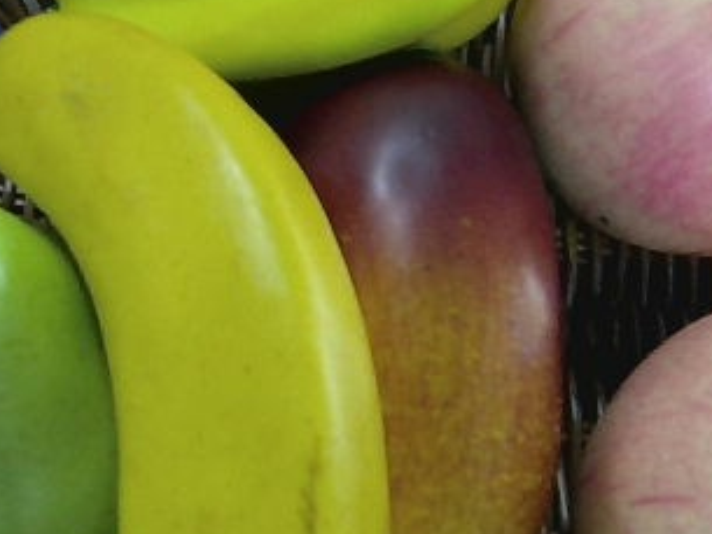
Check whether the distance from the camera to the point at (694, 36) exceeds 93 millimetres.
Yes
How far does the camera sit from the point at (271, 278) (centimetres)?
Somewhere near 15.0 centimetres.
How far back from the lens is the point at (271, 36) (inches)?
Looks like 7.9 inches.
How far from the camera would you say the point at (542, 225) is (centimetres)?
Looks like 20.0 centimetres.
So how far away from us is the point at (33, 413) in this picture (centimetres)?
About 16.1 centimetres.
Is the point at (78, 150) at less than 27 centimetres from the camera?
Yes
